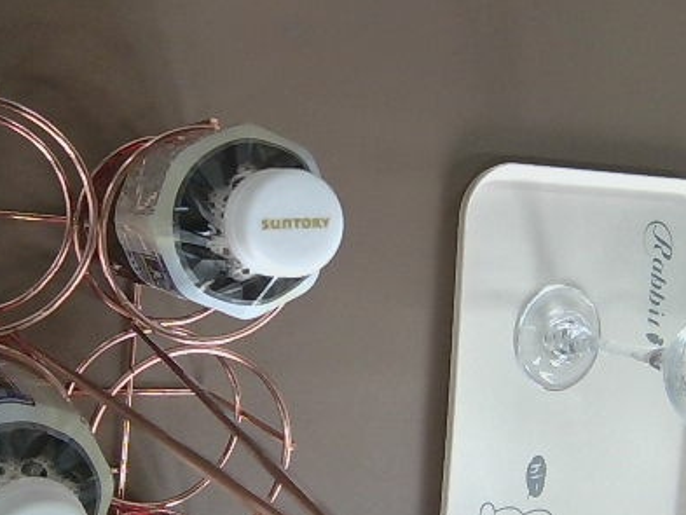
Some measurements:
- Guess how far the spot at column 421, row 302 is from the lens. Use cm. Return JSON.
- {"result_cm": 49.9}
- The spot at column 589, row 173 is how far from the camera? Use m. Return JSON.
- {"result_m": 0.537}
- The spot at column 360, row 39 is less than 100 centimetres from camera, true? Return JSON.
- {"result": true}
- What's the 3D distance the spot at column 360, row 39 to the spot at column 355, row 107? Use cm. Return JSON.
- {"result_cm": 3.9}
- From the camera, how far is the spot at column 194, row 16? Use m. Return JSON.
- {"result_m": 0.423}
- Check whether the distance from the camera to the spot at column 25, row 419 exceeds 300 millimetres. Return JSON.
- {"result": false}
